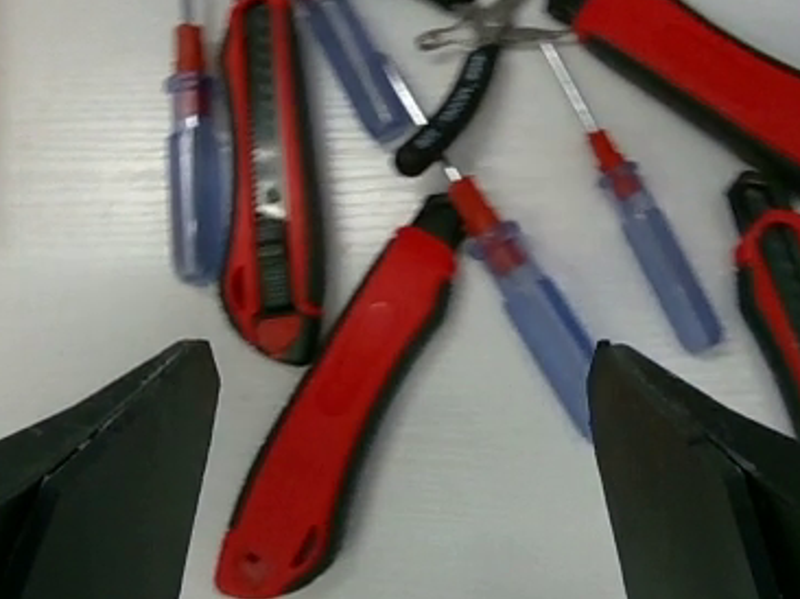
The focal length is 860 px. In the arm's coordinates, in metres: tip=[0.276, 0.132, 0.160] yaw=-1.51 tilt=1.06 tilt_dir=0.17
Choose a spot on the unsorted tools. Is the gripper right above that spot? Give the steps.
Unsorted tools: pixel (755, 114)
Going straight down, the gripper lands at: (490, 386)
Offset right in the image ≈ 0.091 m
Offset up in the image ≈ 0.088 m
Image right, in the arm's axes = (cos(yaw), sin(yaw)) = (cos(-1.51), sin(-1.51)) = (0.061, -0.998)
Image up, in the arm's axes = (-sin(yaw), cos(yaw)) = (0.998, 0.061)
Move = offset right × image right + offset up × image up = 0.091 × (0.061, -0.998) + 0.088 × (0.998, 0.061) = (0.093, -0.085) m
Goal = tip + move = (0.276, 0.132) + (0.093, -0.085) = (0.369, 0.047) m
Distance to move = √(0.093² + (-0.085)²) = 0.126 m
Lined up (within 0.02 m)? 0.126 ≥ 0.02, so no
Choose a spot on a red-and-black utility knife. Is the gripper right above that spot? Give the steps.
Red-and-black utility knife: pixel (269, 180)
Going straight down, the gripper lands at: (490, 386)
Offset right in the image ≈ -0.078 m
Offset up in the image ≈ 0.075 m
Image right, in the arm's axes = (cos(yaw), sin(yaw)) = (cos(-1.51), sin(-1.51)) = (0.061, -0.998)
Image up, in the arm's axes = (-sin(yaw), cos(yaw)) = (0.998, 0.061)
Move = offset right × image right + offset up × image up = -0.078 × (0.061, -0.998) + 0.075 × (0.998, 0.061) = (0.070, 0.082) m
Goal = tip + move = (0.276, 0.132) + (0.070, 0.082) = (0.346, 0.214) m
Distance to move = √(0.070² + 0.082²) = 0.108 m
Lined up (within 0.02 m)? 0.108 ≥ 0.02, so no
